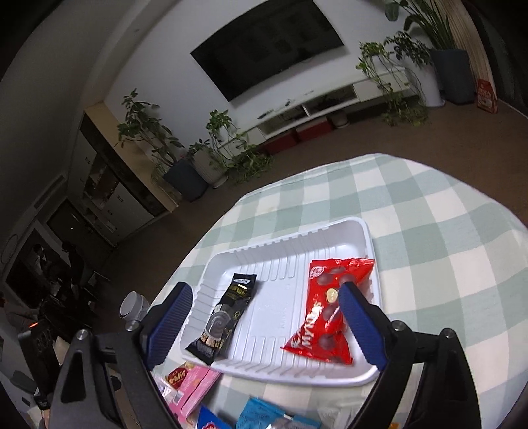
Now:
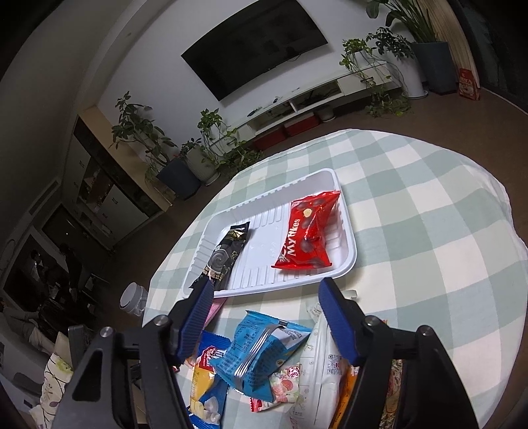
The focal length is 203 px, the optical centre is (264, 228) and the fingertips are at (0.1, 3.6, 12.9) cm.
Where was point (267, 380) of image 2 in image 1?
out of view
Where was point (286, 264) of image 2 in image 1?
[298, 350]
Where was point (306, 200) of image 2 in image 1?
[330, 269]
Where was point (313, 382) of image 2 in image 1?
out of view
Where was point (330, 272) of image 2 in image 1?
[349, 379]
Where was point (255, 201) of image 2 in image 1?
[264, 246]
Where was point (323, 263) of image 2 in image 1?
[342, 360]
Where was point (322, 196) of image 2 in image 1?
[350, 267]
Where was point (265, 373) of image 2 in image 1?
out of view
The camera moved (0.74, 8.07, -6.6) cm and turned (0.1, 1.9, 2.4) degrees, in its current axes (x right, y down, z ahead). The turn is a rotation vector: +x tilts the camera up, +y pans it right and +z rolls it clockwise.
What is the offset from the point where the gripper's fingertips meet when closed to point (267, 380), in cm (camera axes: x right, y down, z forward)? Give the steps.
Same point in image 1: out of view, so can't triangulate
Estimated depth: about 15.7 cm
Right of the camera: about 0.2 cm
Down from the camera: about 14.8 cm
Offset = (right, down, depth) - fingertips = (0.2, 14.8, 15.7) - (0.1, 3.6, 12.9) = (0.1, 11.2, 2.8) cm
Is that point where the fingertips would close? no
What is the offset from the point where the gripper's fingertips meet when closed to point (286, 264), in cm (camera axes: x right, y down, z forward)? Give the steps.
Same point in image 1: (298, 350)
Lens distortion: too large to triangulate
Estimated depth: about 24.8 cm
Right of the camera = (x - centre x) * depth / focal length = (286 - 264) * 24.8 / 203 = 2.7 cm
Down from the camera = (y - centre y) * depth / focal length = (264 - 228) * 24.8 / 203 = 4.4 cm
Offset = (right, down, depth) - fingertips = (2.7, 4.4, 24.8) - (0.1, 3.6, 12.9) = (2.6, 0.8, 11.9) cm
Is that point where the fingertips would close? no
